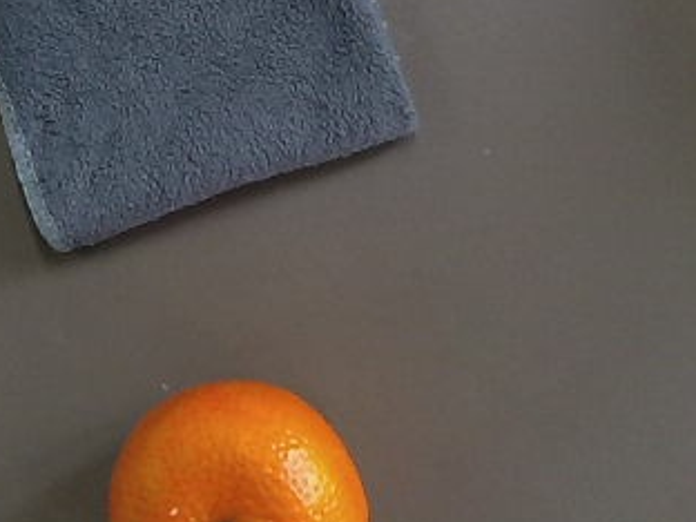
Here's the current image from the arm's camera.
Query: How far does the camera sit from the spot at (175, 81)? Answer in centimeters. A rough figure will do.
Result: 32 cm
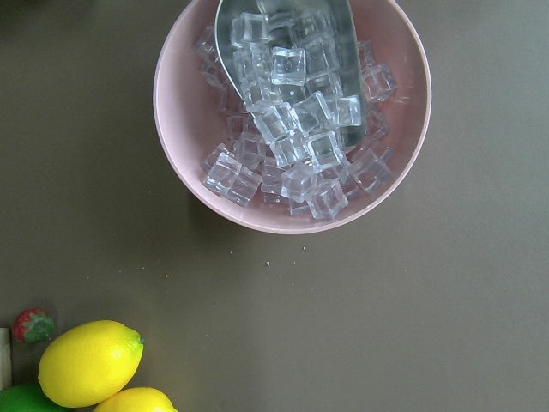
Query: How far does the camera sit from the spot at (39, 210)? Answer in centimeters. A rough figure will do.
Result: 39 cm
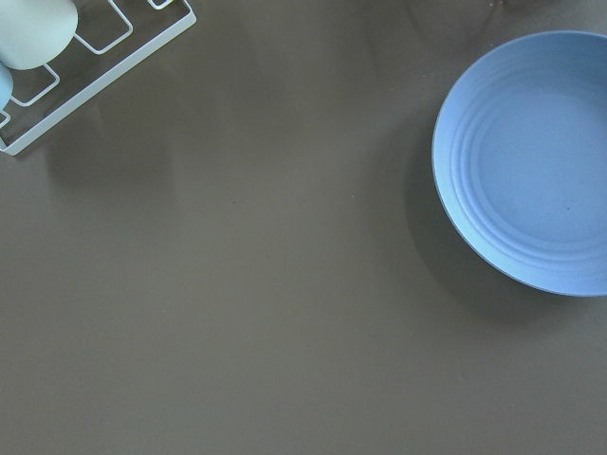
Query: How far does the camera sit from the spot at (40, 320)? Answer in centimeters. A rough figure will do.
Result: 40 cm
